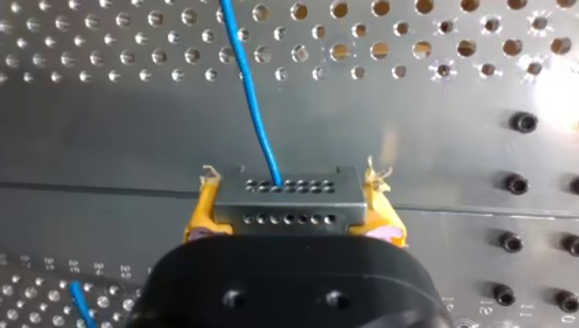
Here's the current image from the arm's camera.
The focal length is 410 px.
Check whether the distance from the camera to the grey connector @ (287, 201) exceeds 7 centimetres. yes
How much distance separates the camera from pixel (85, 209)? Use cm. about 26.6 centimetres
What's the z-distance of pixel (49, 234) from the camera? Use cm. about 27.8 centimetres
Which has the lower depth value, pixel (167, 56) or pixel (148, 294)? pixel (148, 294)
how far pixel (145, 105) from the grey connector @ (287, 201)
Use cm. about 15.6 centimetres
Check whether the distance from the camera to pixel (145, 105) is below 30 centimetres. yes
